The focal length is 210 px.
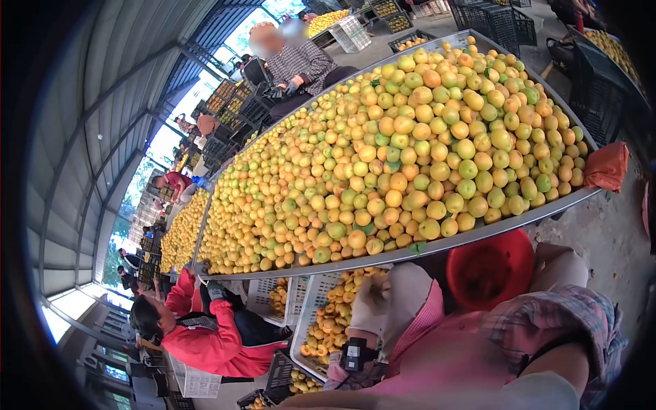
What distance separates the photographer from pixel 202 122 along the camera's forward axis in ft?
11.158

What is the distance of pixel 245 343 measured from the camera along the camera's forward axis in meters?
0.739

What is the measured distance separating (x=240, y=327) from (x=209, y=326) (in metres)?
0.237

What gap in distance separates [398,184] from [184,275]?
121.8 cm

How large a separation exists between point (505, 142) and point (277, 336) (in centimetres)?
131.1

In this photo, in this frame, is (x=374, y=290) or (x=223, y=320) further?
(x=223, y=320)

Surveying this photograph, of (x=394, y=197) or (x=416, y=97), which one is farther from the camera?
(x=394, y=197)

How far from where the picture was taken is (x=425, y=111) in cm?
46.1

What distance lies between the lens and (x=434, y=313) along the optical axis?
1.442 feet

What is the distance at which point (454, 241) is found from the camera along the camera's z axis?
1.390 ft

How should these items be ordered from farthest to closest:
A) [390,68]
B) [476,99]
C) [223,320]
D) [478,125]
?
[223,320] > [390,68] > [478,125] > [476,99]

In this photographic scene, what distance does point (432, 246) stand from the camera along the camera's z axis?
44.6 cm

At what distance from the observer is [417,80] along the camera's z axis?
43.8 centimetres

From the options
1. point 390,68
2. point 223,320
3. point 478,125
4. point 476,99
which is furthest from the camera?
point 223,320

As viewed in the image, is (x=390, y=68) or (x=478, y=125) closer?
(x=478, y=125)

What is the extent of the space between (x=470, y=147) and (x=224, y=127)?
3.120 meters

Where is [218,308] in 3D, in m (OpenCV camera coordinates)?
(-0.590, 0.472, 0.759)

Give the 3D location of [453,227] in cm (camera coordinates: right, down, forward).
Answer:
(24.9, 4.7, 43.5)

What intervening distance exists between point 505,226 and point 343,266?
430 mm

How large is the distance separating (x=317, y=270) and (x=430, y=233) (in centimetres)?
35.6

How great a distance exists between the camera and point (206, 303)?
976 mm

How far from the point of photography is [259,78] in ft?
8.227

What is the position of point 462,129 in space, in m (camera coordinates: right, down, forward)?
(0.292, -0.192, 0.437)
